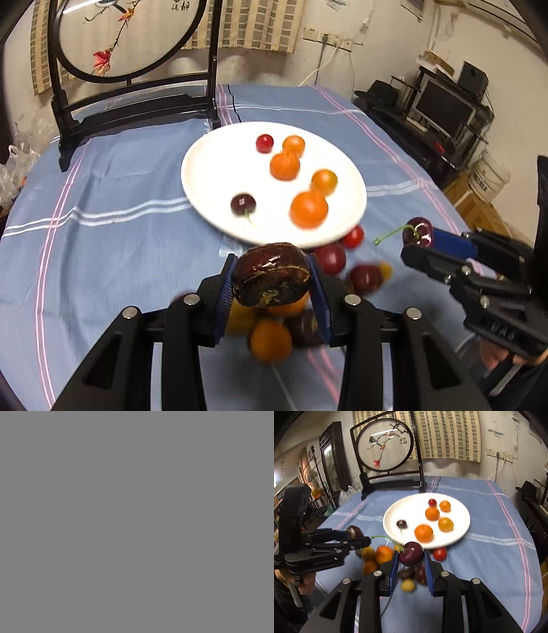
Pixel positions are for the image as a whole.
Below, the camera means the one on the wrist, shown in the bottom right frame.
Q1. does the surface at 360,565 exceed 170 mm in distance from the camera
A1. yes

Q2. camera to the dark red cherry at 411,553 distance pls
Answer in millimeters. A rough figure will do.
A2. 109

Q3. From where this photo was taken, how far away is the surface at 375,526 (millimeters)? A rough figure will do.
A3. 341

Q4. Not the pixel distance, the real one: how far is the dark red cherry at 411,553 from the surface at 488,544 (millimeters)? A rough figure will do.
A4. 231

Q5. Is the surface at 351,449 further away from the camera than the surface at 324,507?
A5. no

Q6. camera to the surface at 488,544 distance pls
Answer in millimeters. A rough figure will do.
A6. 221

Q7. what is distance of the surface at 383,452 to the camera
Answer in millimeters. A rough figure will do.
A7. 402

